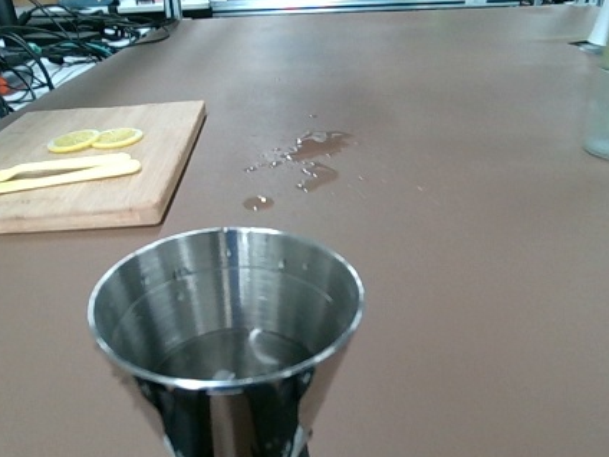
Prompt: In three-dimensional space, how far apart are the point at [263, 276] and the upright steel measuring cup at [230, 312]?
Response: roughly 1.1 cm

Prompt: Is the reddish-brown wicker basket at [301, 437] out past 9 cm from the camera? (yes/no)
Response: No reddish-brown wicker basket in view, so I can't say.

